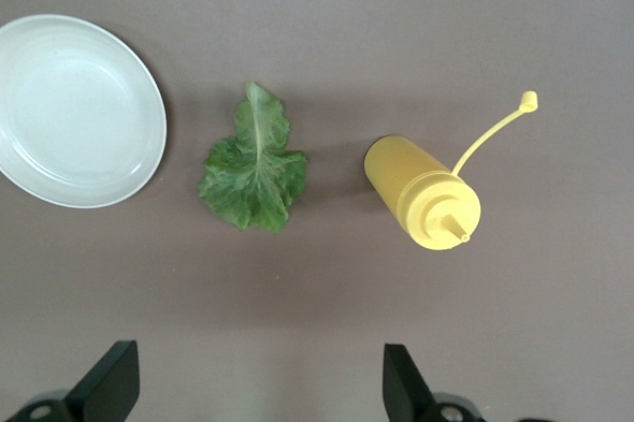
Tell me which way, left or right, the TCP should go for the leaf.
left

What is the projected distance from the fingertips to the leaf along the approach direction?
~307 mm

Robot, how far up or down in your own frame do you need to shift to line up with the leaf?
63 mm up

